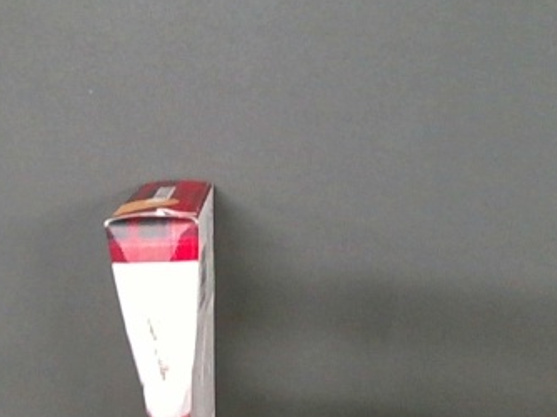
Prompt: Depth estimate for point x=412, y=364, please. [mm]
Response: 384 mm.

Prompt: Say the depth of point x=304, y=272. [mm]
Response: 374 mm.

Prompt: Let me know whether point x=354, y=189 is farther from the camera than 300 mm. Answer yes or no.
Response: Yes.

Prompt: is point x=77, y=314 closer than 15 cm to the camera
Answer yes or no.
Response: No.

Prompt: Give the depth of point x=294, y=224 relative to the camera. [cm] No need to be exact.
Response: 37 cm.

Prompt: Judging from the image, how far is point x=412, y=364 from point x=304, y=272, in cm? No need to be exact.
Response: 8 cm.

